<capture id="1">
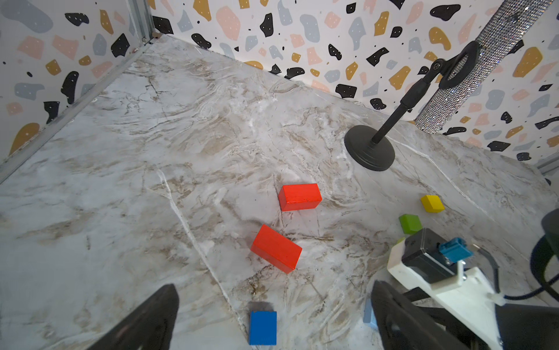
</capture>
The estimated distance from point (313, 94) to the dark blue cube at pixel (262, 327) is 0.475 metres.
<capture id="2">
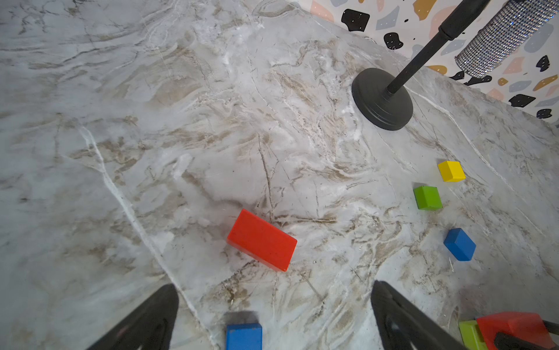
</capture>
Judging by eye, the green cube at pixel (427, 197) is 0.280 metres from the camera.
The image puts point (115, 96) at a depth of 0.216 metres.
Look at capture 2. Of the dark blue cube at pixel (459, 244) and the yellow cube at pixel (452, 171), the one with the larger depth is the yellow cube.
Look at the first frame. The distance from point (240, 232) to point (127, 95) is 0.315 metres.
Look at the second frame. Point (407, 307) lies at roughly 0.075 metres from the camera.
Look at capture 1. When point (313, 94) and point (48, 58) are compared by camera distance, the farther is point (313, 94).
